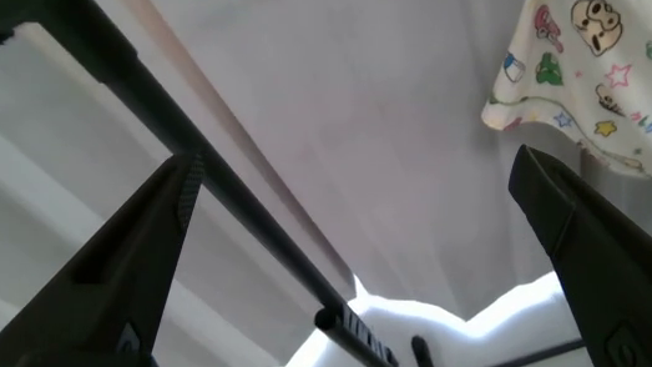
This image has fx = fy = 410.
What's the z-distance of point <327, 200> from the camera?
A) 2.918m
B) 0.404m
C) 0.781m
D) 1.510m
C) 0.781m
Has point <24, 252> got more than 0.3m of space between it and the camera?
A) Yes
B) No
A) Yes
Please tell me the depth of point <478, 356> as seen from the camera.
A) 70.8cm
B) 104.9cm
B) 104.9cm
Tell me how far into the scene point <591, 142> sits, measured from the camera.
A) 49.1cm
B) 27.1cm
A) 49.1cm
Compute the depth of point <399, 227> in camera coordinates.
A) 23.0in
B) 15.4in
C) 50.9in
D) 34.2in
D) 34.2in
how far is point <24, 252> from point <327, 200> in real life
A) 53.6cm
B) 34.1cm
A) 53.6cm
